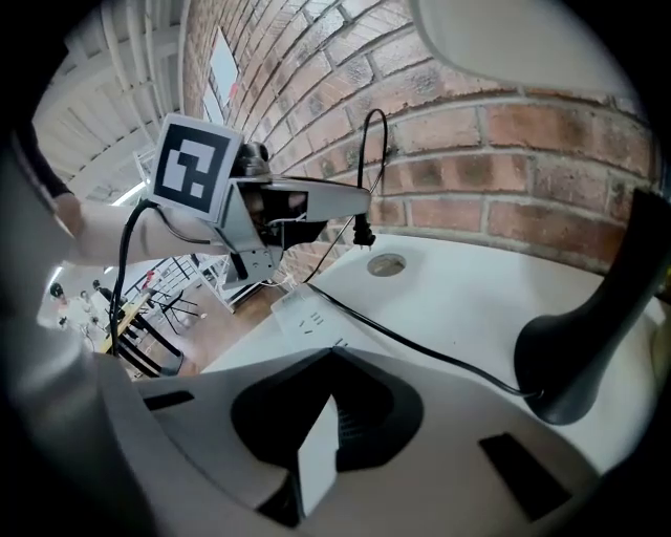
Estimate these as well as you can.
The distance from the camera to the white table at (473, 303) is 5.0 in.
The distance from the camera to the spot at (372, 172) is 9.8 in.
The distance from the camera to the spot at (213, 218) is 3.4 in.
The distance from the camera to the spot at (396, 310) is 6.2 in.
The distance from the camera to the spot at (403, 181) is 8.8 in.
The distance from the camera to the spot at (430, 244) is 9.0 in.
